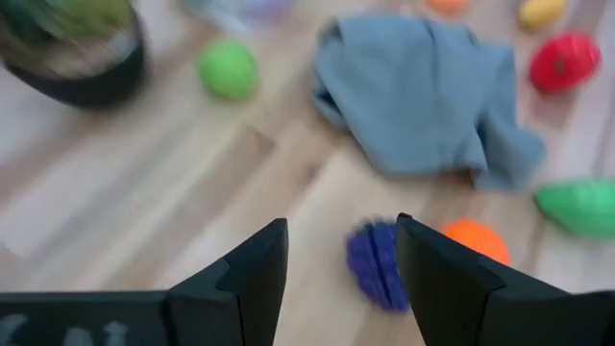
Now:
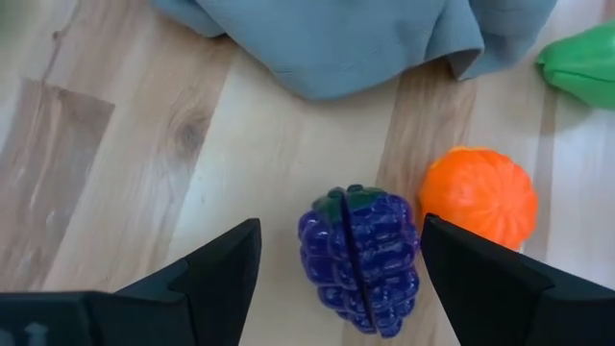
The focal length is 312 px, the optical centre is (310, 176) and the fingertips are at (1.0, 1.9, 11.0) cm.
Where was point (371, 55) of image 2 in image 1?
[422, 155]
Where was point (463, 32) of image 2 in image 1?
[473, 152]
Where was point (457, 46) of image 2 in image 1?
[469, 160]
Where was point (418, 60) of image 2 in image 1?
[448, 162]
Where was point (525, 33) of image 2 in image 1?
[520, 170]
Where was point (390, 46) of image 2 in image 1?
[433, 152]
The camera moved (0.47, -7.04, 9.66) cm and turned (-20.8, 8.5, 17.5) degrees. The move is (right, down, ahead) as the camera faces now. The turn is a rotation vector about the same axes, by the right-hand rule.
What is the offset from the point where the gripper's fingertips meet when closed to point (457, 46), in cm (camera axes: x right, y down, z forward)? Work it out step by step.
Match in image 1: (469, 160)
Lens distortion: small
With the camera's turn undone = (469, 160) rotated by (20.8, -8.5, -17.5) degrees = (399, 1)
Shift in x = 399 − 457 = -58 px
Pixels from centre = 399 − 310 = 89 px
Depth = (focal length × move right − pixels from centre × move ahead) ÷ shift = (312 × 0.47 − 89 × 9.66) ÷ (-58) = (146.64 − 859.74) ÷ (-58) = -713.1 ÷ (-58) = 12.3 cm
Right of the camera = (x − centre x) × depth ÷ focal length = (457 − 310) × 12.3 ÷ 312 = 5.8 cm
Down from the camera = (y − centre y) × depth ÷ focal length = (46 − 176) × 12.3 ÷ 312 = -5.1 cm
Offset = (right, down, depth) − fingertips = (5.8, -5.1, 12.3) − (1.0, 1.9, 11.0) = (4.8, -7.0, 1.3) cm
Would closing now pinch that exact spot? no
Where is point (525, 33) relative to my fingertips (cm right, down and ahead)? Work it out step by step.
Match in image 1: (520, 170)
Lens distortion: small
With the camera's turn undone = (520, 170) rotated by (20.8, -8.5, -17.5) degrees = (448, -2)
Shift in x = 448 − 525 = -77 px
Pixels from centre = 448 − 310 = 138 px
Depth = (focal length × move right − pixels from centre × move ahead) ÷ shift = (312 × 0.47 − 138 × 9.66) ÷ (-77) = (146.64 − 1333.08) ÷ (-77) = -1186.44 ÷ (-77) = 15.4 cm
Right of the camera ≈ 10.8 cm
Down from the camera ≈ -7.1 cm
Offset = (right, down, depth) − fingertips = (10.8, -7.1, 15.4) − (1.0, 1.9, 11.0) = (9.8, -9.0, 4.4) cm
Would closing now pinch that exact spot? no
